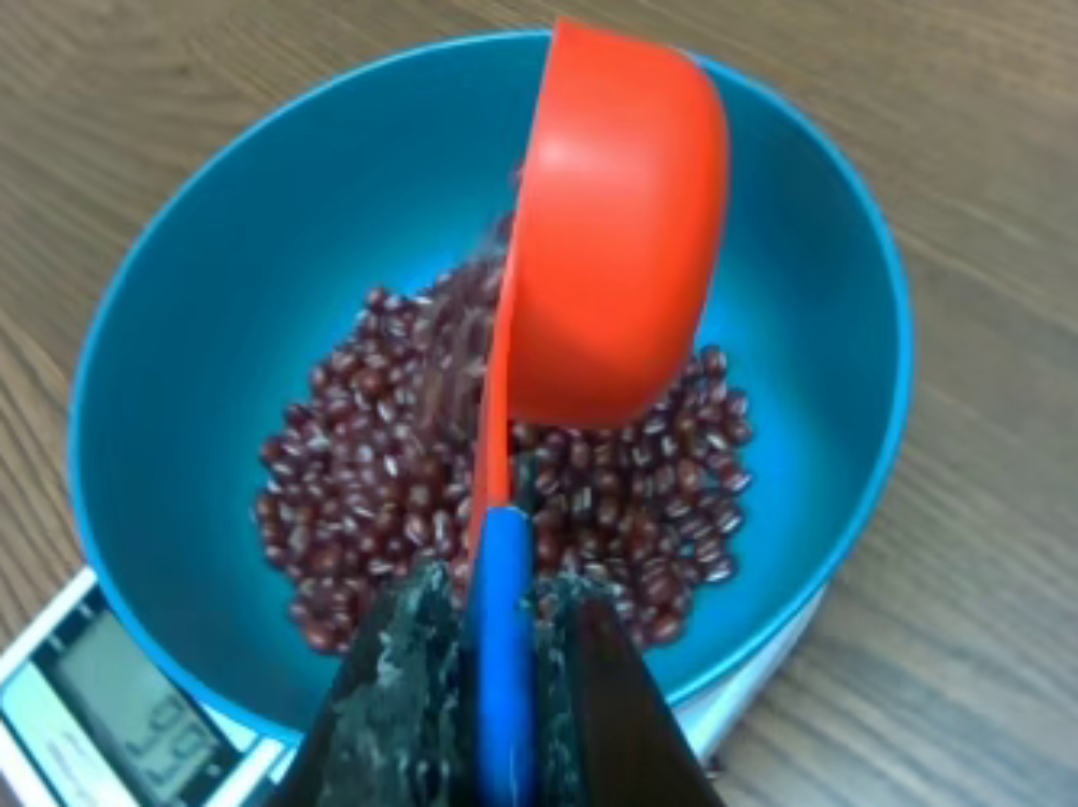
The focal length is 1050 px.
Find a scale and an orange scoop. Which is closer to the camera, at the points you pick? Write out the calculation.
Scale: at (133, 766), depth ≈ 25.2 cm
Orange scoop: at (621, 185), depth ≈ 14.0 cm
Depths: 14.0 < 25.2
Closer to the camera: orange scoop
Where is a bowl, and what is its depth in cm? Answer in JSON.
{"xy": [350, 198], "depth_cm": 27.5}
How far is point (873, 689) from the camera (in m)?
0.252
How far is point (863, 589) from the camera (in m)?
0.267
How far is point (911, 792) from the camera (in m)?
0.237
